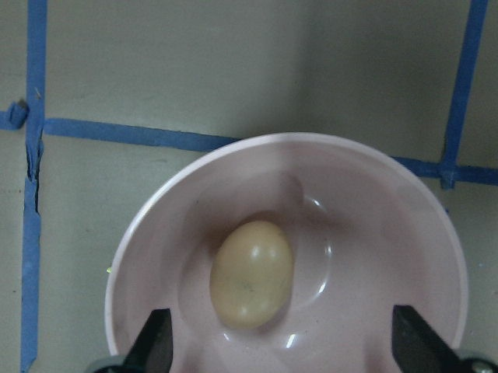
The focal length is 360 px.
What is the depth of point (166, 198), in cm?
14.7
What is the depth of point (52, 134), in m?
0.20
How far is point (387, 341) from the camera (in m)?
0.18
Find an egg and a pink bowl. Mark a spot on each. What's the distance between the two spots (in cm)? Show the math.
Egg: pixel (253, 264), depth ≈ 17.4 cm
Pink bowl: pixel (376, 245), depth ≈ 18.6 cm
Offset across the image ≈ 6.4 cm
Depth offset = 18.6 - 17.4 = 1.2 cm
Total distance = sqrt(offset across the image^2 + depth offset^2) = sqrt(6.4^2 + 1.2^2) = 6.5 cm
